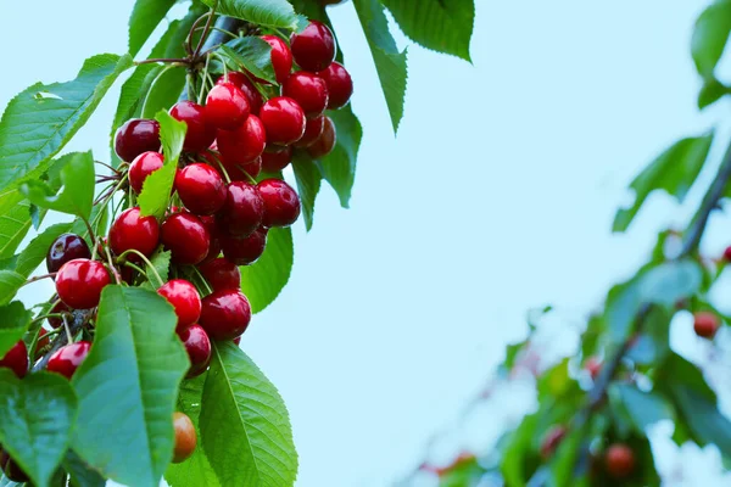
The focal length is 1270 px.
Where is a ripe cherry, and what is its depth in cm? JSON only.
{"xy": [196, 350], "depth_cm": 51.1}
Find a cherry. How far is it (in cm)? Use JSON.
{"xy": [241, 210], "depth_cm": 55.2}
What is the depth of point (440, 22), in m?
0.708
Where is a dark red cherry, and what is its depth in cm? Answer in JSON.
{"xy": [82, 283], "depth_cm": 49.8}
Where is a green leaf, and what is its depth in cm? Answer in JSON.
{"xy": [165, 173], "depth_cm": 50.3}
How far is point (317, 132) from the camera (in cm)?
65.8
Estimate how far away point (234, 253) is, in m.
0.575
